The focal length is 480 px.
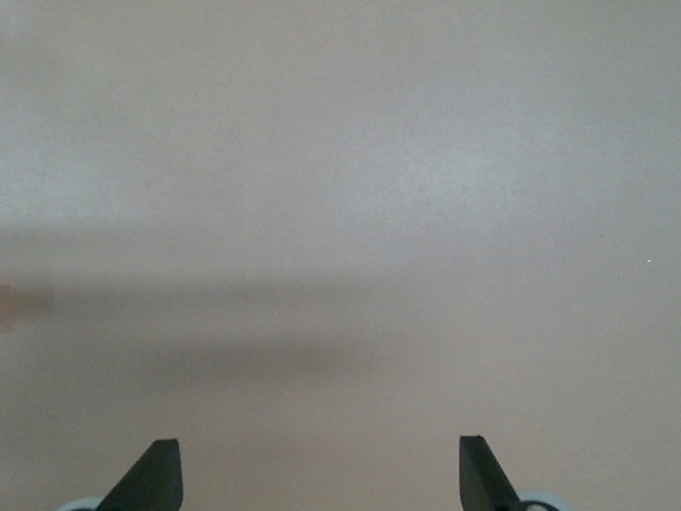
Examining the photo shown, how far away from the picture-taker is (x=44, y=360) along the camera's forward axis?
0.63m

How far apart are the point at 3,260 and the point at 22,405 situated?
19.6cm

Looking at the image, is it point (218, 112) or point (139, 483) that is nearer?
point (139, 483)

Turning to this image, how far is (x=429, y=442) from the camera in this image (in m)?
0.60

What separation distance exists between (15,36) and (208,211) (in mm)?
324

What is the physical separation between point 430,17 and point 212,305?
1.455ft

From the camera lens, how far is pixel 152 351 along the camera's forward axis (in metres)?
0.62

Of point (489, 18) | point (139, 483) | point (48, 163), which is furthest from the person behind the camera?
point (48, 163)

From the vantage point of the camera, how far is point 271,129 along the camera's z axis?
59.1cm

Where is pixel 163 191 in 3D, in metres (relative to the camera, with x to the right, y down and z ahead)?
(-0.223, -0.080, 0.606)

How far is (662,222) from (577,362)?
199 millimetres

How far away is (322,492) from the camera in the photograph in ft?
2.02

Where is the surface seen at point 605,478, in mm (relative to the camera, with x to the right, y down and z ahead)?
(342, 288, 588)

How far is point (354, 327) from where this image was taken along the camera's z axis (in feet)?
1.97

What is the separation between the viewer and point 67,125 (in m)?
0.61

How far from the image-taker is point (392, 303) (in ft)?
1.95

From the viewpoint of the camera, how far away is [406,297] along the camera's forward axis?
593 millimetres

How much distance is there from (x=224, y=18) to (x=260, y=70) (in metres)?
0.07

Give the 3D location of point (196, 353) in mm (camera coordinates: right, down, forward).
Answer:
(-187, 128, 617)

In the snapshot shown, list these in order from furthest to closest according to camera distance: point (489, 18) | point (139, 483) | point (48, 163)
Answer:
1. point (48, 163)
2. point (489, 18)
3. point (139, 483)

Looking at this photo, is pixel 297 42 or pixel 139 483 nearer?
pixel 139 483

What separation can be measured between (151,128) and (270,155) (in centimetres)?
15.4
